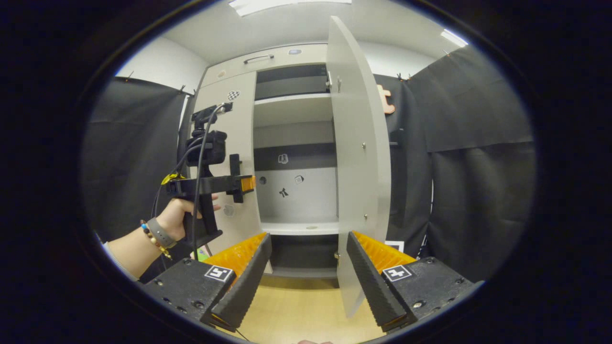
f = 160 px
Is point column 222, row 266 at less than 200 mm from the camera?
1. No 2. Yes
2. Yes
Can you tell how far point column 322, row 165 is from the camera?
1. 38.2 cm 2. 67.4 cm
2. 67.4 cm
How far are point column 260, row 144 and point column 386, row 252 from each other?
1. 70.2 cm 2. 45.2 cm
1. 70.2 cm
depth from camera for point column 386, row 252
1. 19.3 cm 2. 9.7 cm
2. 9.7 cm
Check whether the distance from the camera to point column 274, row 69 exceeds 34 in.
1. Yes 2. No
2. No
